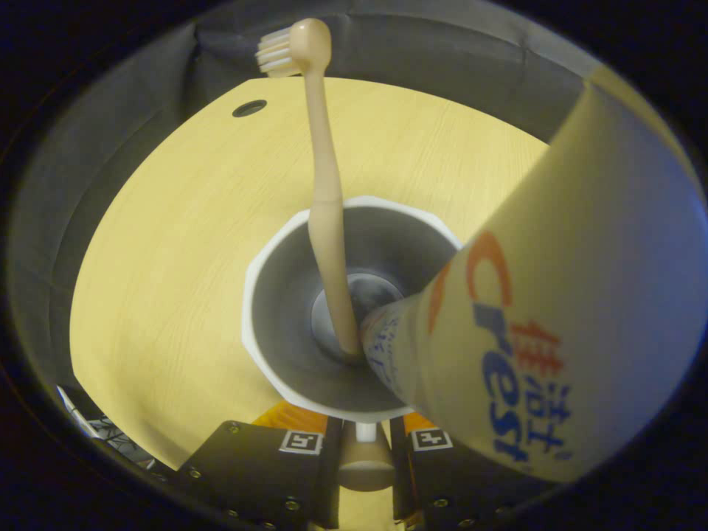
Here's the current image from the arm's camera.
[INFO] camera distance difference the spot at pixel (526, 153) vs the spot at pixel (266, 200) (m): 0.042
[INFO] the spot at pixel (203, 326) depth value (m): 0.150
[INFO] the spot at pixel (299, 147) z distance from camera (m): 0.204
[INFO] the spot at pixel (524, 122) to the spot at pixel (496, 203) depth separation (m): 0.074
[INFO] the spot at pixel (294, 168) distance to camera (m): 0.194
